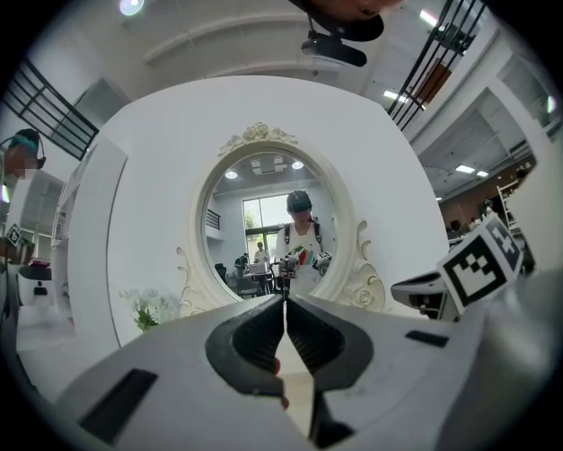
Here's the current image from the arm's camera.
**How far is the surface at x=239, y=141 from where the picture was taken?
a. 45.0 cm b. 90.5 cm**
a. 45.0 cm

**how far away is the surface at x=249, y=145 from the camera in this shot
a. 46.0 cm b. 29.8 cm c. 71.0 cm d. 109.4 cm**
a. 46.0 cm

**Is the camera more than 120 cm away from the surface at x=206, y=137?
a. Yes b. No**
b. No

**What depth does the camera see the surface at x=264, y=136 at?
a. 23.4 cm b. 45.0 cm**
b. 45.0 cm

**What's the camera's distance to the surface at x=189, y=137?
a. 171.9 cm b. 52.6 cm c. 95.1 cm**
b. 52.6 cm

**For this image, is the surface at x=314, y=195 less than 100 cm away from the camera?
a. Yes b. No**
a. Yes

**distance from camera to the surface at x=389, y=247?
a. 40.9 cm b. 20.1 cm c. 83.0 cm**
a. 40.9 cm

**how far the surface at x=239, y=141 from the surface at x=264, y=136
a. 6.6 cm b. 14.1 cm c. 9.7 cm d. 20.6 cm**
c. 9.7 cm

